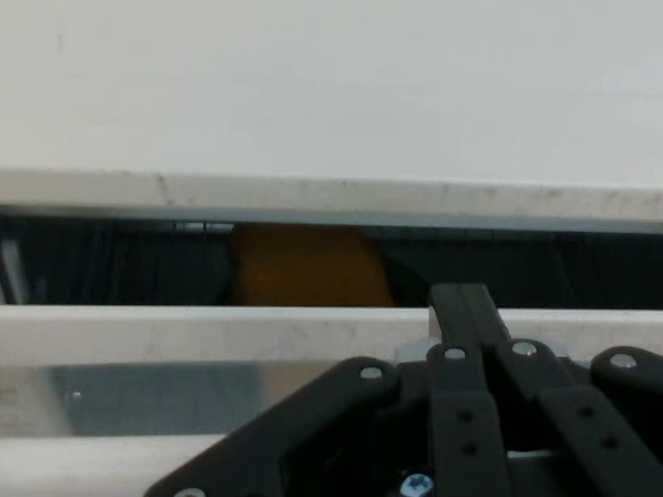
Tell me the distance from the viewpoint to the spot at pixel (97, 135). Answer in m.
0.264 metres
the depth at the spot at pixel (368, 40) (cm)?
31.7 centimetres
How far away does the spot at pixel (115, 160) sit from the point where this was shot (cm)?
25.8 centimetres
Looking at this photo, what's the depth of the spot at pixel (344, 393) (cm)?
13.5 centimetres
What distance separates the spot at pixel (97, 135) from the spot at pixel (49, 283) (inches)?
6.1 inches
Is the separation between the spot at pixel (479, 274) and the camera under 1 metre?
Yep
